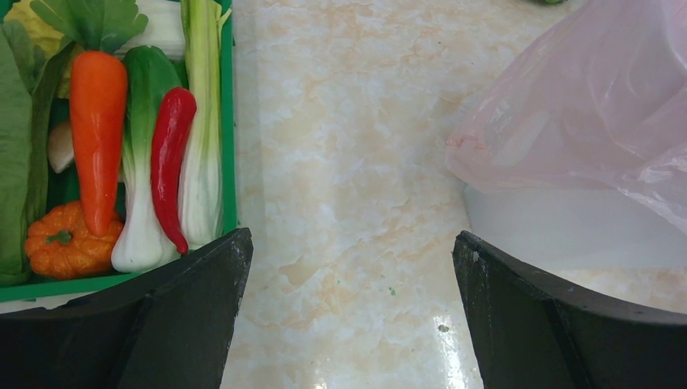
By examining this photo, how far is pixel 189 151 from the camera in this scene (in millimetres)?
348

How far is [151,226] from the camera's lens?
326 millimetres

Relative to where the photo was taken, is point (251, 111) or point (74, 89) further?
point (251, 111)

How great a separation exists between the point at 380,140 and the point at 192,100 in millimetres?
225

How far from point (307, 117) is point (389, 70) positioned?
5.54 inches

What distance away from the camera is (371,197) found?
0.43 metres

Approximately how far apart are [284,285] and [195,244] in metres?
0.10

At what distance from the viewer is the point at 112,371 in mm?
65

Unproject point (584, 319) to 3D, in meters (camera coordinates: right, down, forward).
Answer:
(0.045, 0.024, 0.066)

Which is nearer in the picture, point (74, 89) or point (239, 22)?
point (74, 89)

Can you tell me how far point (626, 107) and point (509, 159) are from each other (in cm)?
8.5

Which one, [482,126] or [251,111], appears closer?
[482,126]

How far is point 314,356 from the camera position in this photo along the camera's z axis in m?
0.36

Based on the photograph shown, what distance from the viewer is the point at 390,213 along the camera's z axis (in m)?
0.42

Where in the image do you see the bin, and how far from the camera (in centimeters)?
[567,228], 29.0 centimeters

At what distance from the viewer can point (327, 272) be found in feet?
1.28

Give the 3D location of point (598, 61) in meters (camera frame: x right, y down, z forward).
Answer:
(0.150, -0.080, 0.208)

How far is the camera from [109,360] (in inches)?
2.51
